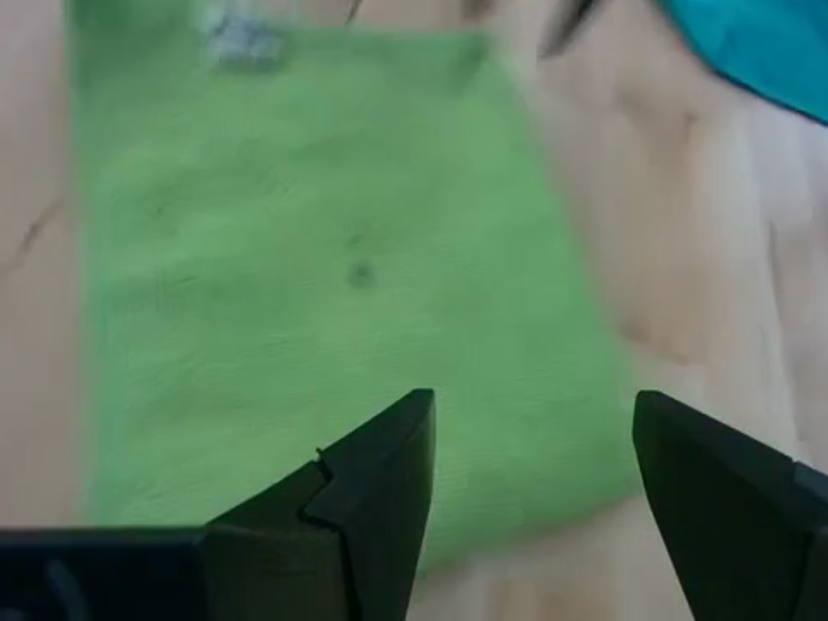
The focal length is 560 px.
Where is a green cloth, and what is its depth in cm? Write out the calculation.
Position in the image: (333, 259)
Endpoints: (86, 289), (584, 272)
Size in the image = √((584 − 86)² + (289 − 272)²) = 498 px
Physical size ≈ 16.5 cm
Distance = focal length × physical size / size in the image = 560 × 16.5 / 498 = 18.6 cm
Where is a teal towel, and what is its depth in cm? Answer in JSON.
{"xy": [789, 45], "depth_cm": 38.5}
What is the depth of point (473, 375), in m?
0.18
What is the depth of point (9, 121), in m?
0.16
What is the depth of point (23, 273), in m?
0.15
